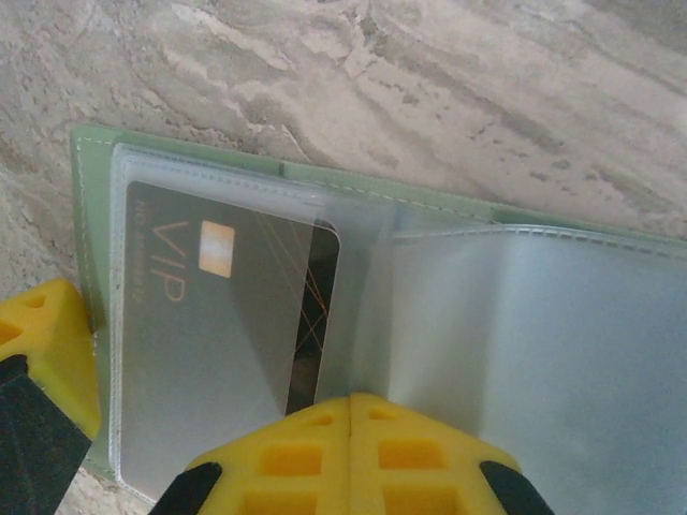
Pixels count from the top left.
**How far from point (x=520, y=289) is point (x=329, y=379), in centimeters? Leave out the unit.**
4.6

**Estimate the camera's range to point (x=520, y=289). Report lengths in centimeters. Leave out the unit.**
7.8

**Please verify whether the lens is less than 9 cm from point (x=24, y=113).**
no

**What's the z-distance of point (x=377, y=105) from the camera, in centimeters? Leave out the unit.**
8.3

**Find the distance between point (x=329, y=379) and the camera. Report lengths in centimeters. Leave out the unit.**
9.6

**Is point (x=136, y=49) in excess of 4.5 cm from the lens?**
yes

